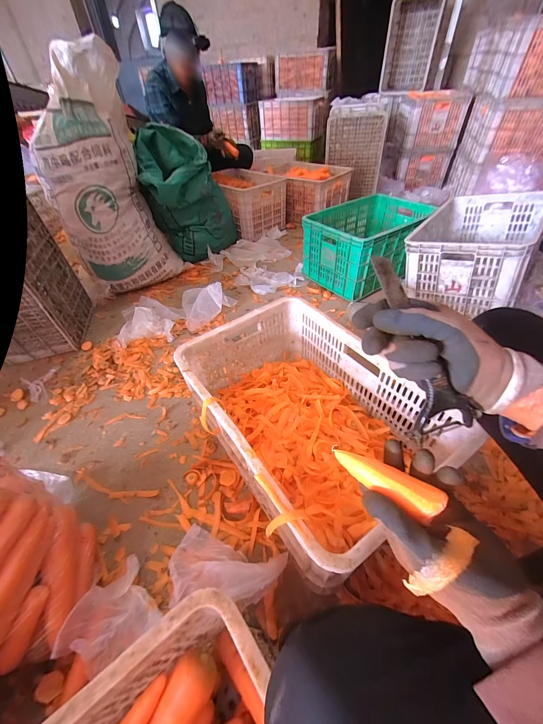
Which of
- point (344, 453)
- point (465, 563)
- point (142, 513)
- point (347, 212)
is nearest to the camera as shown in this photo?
point (465, 563)

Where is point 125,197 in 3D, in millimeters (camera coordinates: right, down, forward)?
(-590, -665, 1138)

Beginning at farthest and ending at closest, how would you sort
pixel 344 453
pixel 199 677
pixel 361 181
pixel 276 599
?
1. pixel 361 181
2. pixel 276 599
3. pixel 199 677
4. pixel 344 453

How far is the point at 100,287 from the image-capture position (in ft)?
4.063

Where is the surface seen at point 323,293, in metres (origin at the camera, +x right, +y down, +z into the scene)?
(0.224, -0.297, 1.222)

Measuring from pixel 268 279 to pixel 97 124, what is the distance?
83.2 centimetres

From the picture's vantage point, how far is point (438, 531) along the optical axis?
0.251 metres

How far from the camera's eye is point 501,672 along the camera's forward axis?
188mm

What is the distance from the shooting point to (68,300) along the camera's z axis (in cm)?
106.5

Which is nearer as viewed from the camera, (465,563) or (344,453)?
(465,563)

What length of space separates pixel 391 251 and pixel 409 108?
145.0 centimetres

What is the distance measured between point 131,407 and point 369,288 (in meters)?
1.004

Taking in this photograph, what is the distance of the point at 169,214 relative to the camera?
1299 millimetres

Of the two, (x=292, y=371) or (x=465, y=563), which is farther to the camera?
(x=292, y=371)

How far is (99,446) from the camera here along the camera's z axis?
778 mm

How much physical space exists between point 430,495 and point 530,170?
1499mm

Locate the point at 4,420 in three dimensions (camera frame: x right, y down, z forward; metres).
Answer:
(-0.799, 0.176, 0.842)

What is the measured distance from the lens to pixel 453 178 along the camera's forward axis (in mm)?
1796

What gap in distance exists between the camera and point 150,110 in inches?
62.37

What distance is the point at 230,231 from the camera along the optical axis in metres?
1.518

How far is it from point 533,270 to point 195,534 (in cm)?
148.8

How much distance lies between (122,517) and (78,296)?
0.909 metres

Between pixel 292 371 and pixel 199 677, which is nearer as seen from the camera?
pixel 199 677
